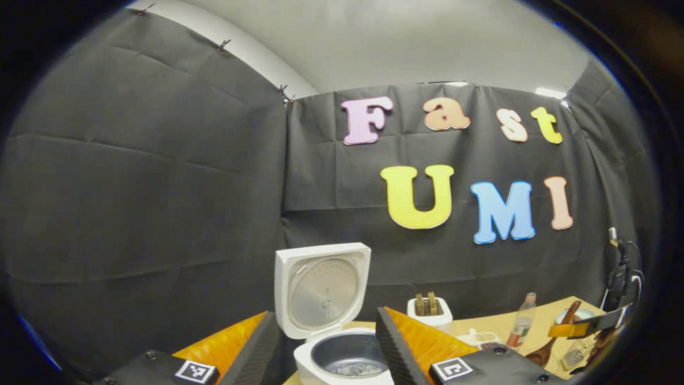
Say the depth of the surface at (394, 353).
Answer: Approximately 8.5 cm
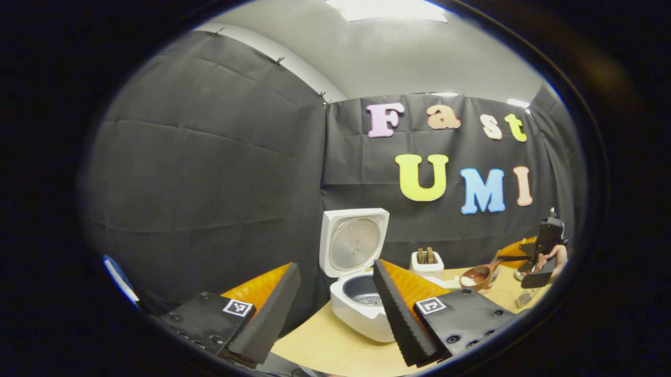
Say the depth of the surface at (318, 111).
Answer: Approximately 127.5 cm
